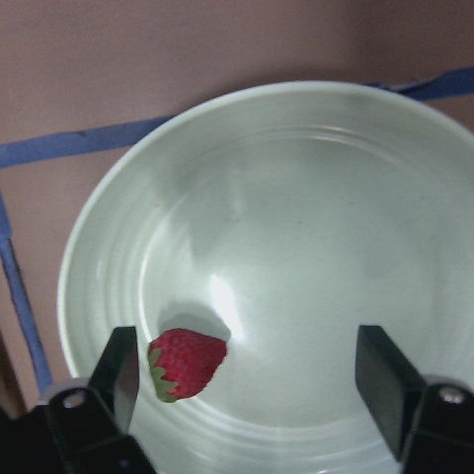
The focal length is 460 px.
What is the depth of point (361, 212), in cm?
18.8
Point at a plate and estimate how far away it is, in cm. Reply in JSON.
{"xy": [290, 214], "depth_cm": 19.2}
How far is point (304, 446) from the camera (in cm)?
22.9
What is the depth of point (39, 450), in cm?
9.8
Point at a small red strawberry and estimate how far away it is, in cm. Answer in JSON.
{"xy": [185, 357], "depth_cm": 19.8}
